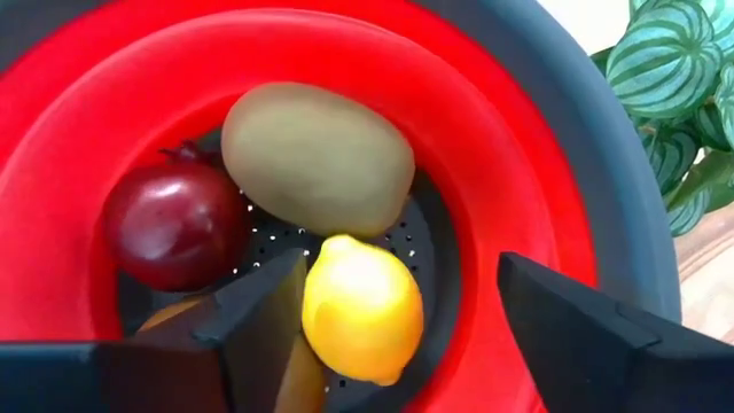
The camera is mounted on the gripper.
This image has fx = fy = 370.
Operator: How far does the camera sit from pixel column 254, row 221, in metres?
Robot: About 0.147 metres.
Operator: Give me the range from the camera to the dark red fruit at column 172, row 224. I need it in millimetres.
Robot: The dark red fruit at column 172, row 224 sits about 117 millimetres away.
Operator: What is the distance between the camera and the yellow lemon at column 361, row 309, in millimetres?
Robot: Close to 115 millimetres.
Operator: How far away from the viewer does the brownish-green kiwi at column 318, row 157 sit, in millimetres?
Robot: Close to 118 millimetres.
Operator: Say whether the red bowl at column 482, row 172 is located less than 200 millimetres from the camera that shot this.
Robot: yes
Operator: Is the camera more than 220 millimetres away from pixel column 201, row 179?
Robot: no
